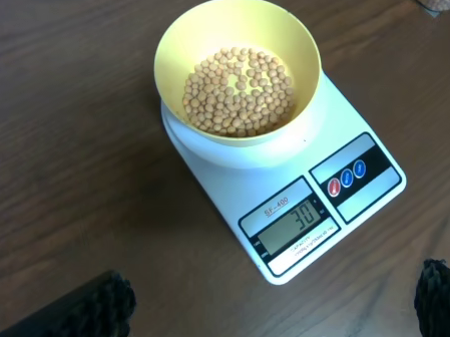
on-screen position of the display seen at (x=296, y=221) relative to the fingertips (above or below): Above.
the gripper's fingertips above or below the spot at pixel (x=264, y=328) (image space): Above.
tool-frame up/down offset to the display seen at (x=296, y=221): Down by 8.1 centimeters.
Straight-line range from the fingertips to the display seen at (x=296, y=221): 17.2 centimeters.
